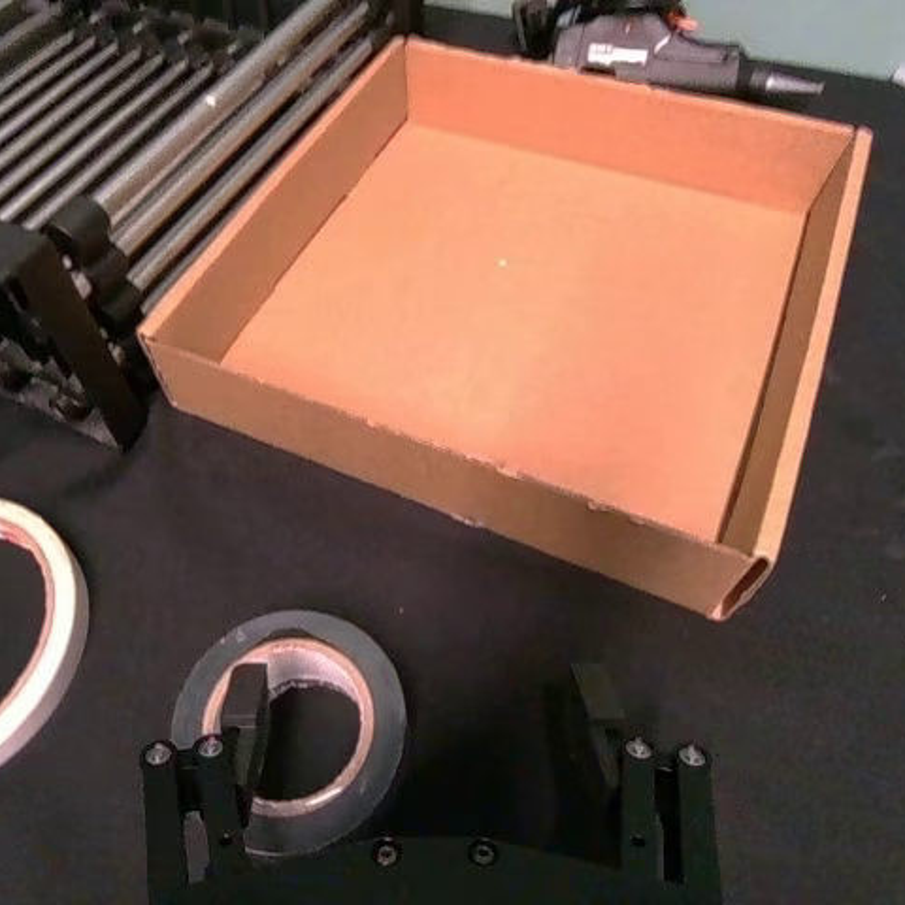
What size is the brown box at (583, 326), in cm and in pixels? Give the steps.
Physical span ≈ 20.2 cm
Endpoints: (214, 241), (816, 380)
Span in the image = √((816 - 214)² + (380 - 241)²) = 618 px
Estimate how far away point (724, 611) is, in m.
0.212
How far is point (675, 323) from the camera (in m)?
0.283
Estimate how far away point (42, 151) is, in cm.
35.0
